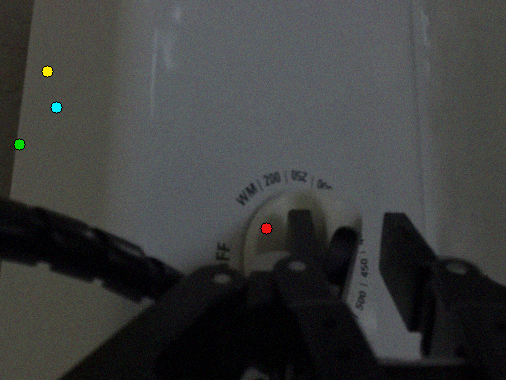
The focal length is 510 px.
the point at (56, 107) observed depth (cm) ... 18.8
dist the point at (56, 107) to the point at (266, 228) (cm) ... 8.9
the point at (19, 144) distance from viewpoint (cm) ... 20.3
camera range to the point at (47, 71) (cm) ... 19.8
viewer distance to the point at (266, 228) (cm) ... 17.9
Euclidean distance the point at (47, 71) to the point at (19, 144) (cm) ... 3.1
